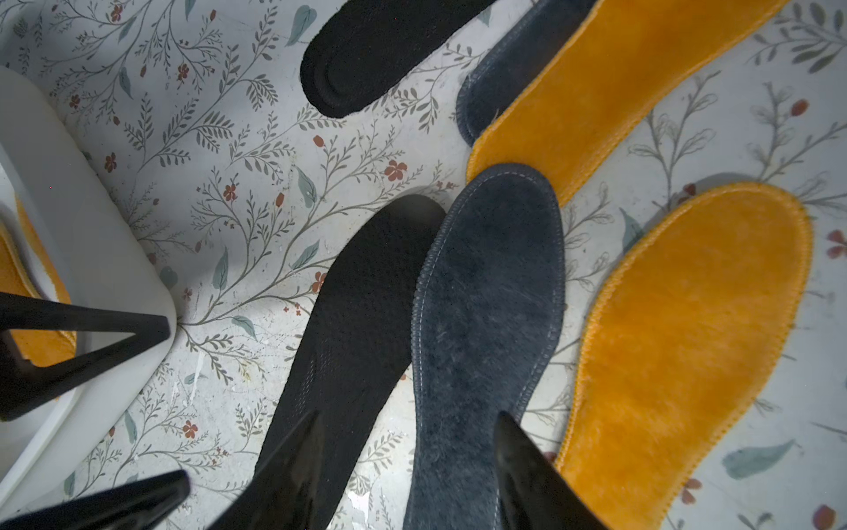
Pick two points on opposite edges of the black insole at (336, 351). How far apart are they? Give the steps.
Actual size ≈ 7.2 cm
Endpoints: (302, 338), (400, 376)
Apparent size = √((400 - 302)² + (376 - 338)²) = 105 px
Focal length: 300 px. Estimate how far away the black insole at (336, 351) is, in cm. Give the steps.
Distance = focal length · actual size / apparent size = 300 · 7.2 / 105 = 20.6 cm
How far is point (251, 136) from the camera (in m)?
0.234
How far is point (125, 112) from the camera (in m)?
0.272
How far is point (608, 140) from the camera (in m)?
0.159
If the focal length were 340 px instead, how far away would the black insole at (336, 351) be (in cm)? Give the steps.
Distance = focal length · actual size / apparent size = 340 · 7.2 / 105 = 23.3 cm
